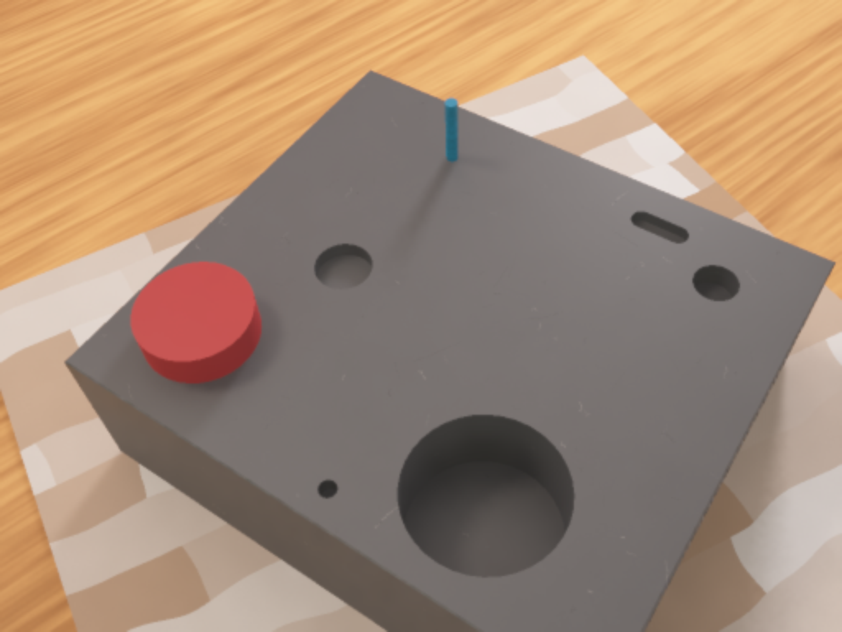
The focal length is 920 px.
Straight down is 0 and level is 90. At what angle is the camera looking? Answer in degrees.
36

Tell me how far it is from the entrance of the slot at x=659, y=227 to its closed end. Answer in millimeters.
4

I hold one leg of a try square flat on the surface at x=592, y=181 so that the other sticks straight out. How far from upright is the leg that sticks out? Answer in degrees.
0

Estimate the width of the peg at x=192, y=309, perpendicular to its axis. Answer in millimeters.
36

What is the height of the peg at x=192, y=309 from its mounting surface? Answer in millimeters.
11

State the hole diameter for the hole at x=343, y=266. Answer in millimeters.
18

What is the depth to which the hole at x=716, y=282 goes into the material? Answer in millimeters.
8

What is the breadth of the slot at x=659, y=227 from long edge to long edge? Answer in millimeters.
7

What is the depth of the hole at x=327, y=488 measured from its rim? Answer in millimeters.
5

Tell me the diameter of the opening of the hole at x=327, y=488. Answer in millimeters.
5

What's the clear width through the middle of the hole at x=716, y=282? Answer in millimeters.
14

